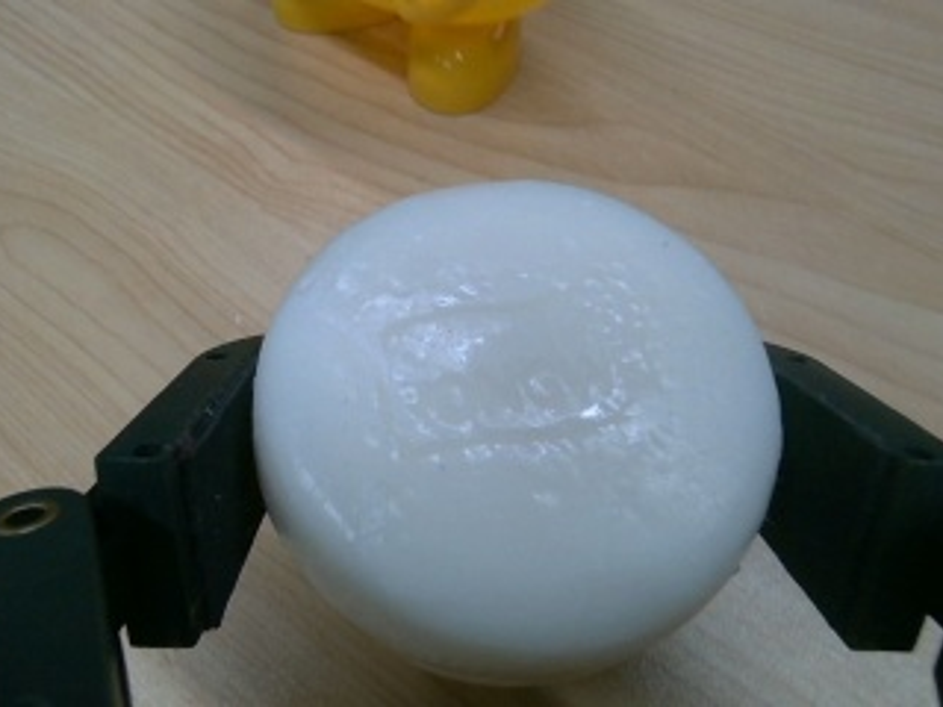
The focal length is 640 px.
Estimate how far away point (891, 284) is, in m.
0.155
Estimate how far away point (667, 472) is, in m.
0.070
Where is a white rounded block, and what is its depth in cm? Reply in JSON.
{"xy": [517, 405], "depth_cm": 7.2}
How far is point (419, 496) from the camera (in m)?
0.069
